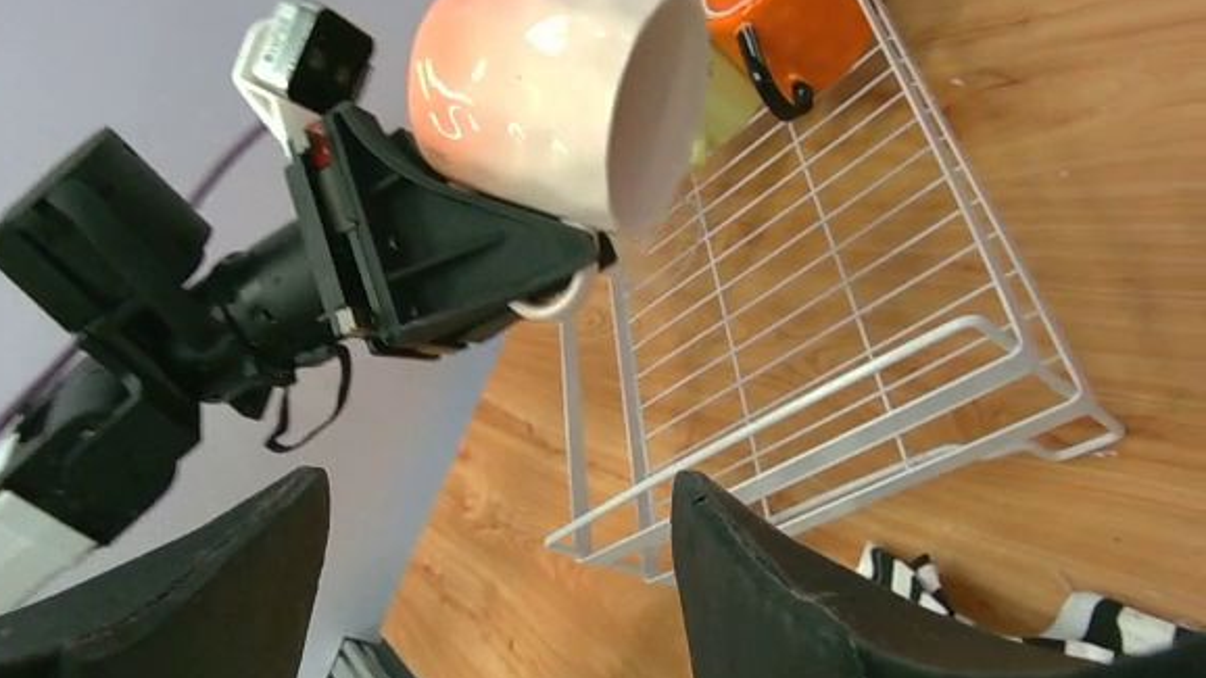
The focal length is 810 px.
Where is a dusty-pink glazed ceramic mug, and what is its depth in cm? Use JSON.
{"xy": [553, 86], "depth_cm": 26.7}
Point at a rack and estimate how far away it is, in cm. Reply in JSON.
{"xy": [837, 336], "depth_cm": 52.1}
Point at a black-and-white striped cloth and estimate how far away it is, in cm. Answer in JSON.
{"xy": [1096, 628], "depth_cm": 34.2}
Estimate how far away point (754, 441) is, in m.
0.50
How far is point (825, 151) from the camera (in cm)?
58.6
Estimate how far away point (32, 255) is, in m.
0.32
